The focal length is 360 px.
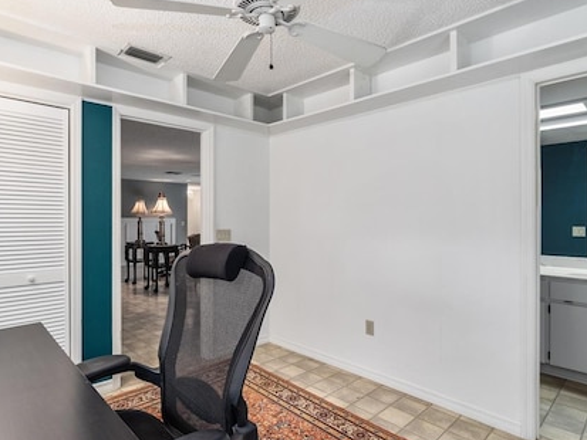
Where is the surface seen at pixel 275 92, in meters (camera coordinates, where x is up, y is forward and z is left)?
(1.30, 3.68, 0.21)

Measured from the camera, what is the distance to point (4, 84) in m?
2.17

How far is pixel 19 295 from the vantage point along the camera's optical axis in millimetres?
2271

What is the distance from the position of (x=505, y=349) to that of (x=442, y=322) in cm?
39

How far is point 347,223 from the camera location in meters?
3.27

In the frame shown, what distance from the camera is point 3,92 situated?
217cm

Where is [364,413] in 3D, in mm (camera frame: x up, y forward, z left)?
(-1309, 2538, -462)

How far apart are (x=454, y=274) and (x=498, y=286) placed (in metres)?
0.27

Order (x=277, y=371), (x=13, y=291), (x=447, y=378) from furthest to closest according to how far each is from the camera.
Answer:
(x=277, y=371), (x=447, y=378), (x=13, y=291)

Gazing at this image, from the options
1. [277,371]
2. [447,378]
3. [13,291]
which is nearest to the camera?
[13,291]

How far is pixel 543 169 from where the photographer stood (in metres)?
3.85

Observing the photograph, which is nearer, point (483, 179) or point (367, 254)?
point (483, 179)

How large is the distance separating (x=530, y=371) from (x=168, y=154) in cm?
569

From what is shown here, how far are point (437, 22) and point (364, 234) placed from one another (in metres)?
1.62

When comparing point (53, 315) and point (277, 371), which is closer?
point (53, 315)

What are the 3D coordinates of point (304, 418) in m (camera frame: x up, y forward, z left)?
(-1.30, 2.42, -0.06)

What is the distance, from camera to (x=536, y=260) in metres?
2.32

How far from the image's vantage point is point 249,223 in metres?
3.73

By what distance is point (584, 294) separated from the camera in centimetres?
305

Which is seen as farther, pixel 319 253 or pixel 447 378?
pixel 319 253

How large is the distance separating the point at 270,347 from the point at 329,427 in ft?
5.09

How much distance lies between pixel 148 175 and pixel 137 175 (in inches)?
10.7

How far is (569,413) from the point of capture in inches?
105
